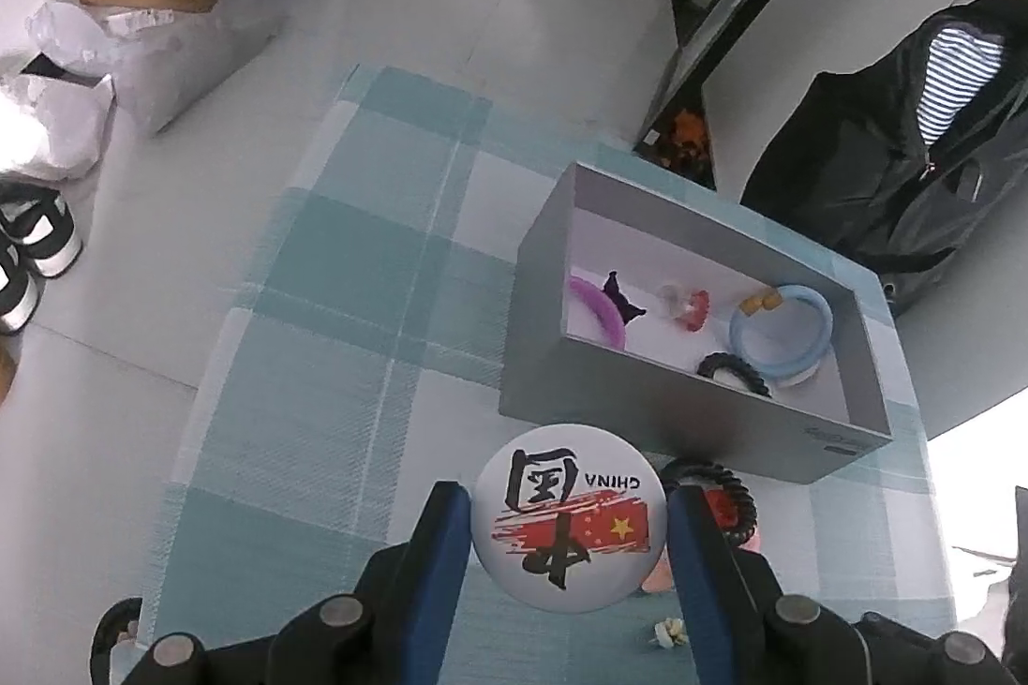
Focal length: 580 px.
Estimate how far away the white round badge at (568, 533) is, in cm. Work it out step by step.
Real size ~ 4.1 cm
Edge pixels: (568, 424), (568, 612)
Apparent size = 612 - 424 = 188 px
Distance from the camera = focal length * real size / apparent size = 580 * 4.1 / 188 = 12.6 cm
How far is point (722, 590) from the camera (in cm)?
8.3
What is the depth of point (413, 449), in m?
0.214
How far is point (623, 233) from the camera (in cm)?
27.9
